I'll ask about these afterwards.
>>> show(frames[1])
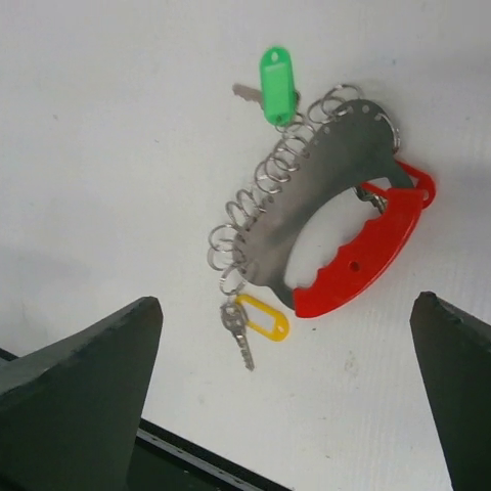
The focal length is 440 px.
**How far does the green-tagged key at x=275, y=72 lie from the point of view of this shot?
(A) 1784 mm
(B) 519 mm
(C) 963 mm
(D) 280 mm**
D

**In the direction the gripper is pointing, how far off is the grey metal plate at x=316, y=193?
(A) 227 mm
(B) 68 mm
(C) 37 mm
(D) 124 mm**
D

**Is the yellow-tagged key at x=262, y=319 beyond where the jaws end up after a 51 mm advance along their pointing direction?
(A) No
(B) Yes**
B

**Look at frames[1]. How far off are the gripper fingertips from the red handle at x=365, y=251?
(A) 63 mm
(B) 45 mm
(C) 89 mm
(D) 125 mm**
D

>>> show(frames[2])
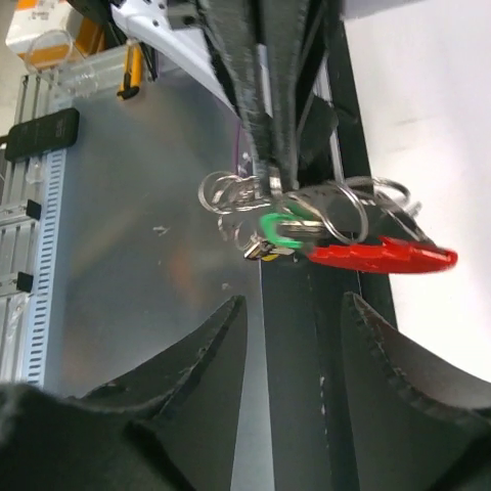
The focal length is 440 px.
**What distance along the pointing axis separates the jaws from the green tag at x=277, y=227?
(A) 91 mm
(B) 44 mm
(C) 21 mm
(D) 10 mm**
B

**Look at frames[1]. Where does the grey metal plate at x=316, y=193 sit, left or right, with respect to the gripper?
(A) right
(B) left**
A

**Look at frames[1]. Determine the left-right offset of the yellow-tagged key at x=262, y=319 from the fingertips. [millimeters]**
18 mm to the left

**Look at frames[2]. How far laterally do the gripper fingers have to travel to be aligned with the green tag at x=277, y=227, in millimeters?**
7 mm to the left

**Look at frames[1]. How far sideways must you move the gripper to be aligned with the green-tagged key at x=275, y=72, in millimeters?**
8 mm to the left

